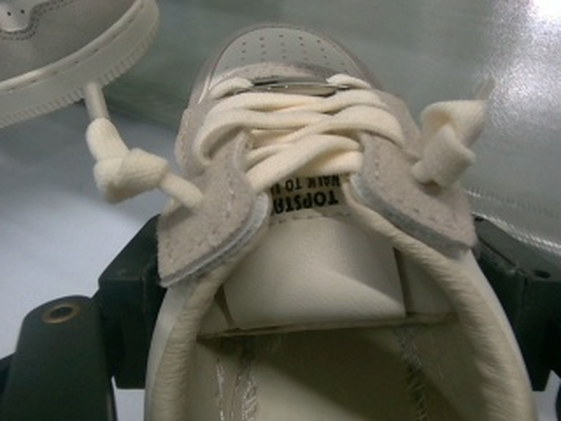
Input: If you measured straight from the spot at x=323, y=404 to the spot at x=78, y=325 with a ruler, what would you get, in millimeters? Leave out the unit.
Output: 49
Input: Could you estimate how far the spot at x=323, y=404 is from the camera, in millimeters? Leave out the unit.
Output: 77
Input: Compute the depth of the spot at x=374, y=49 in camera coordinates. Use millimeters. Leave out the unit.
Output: 251
